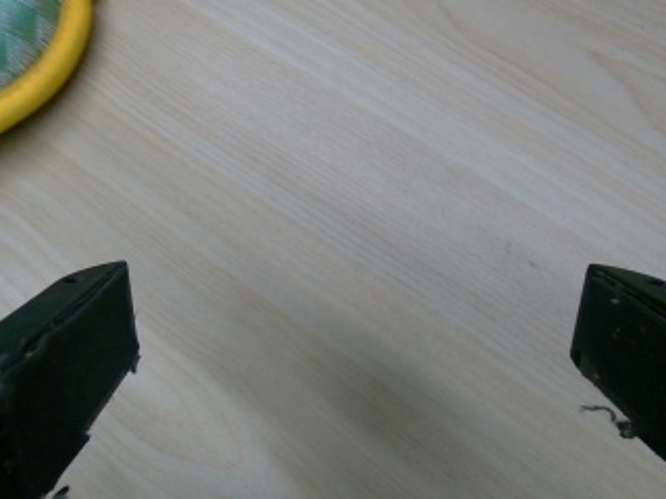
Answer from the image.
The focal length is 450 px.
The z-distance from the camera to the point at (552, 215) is 6.4 inches.
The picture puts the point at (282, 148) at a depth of 6.8 inches.
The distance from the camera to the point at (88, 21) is 7.0 inches.
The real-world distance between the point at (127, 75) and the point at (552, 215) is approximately 6.8 inches.
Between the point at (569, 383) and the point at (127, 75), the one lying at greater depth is the point at (127, 75).
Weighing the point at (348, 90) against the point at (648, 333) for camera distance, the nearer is the point at (648, 333).
